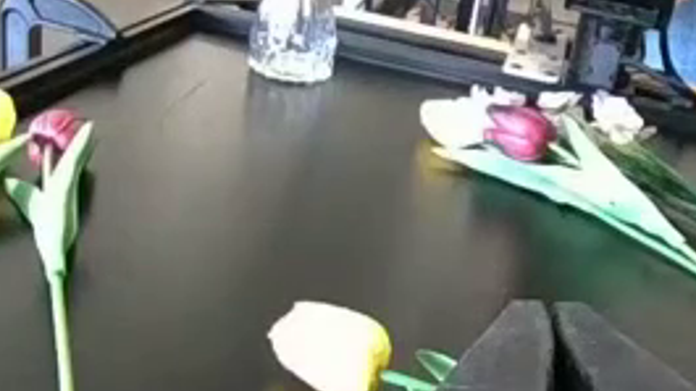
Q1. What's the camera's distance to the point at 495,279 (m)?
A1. 0.448m from the camera.

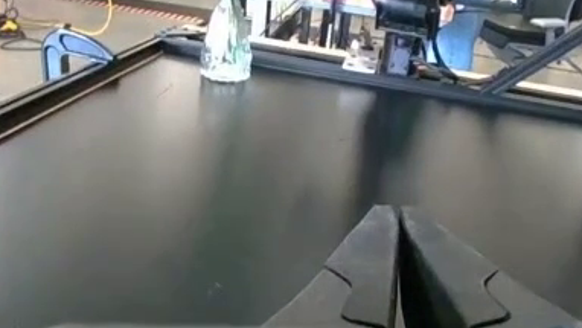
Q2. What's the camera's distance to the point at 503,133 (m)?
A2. 0.611m from the camera.

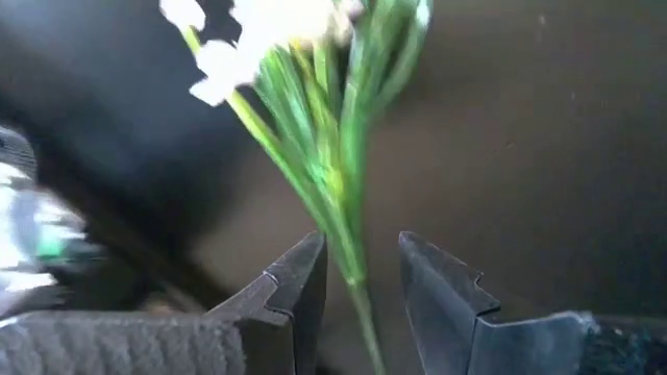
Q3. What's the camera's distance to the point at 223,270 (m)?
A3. 0.232m from the camera.

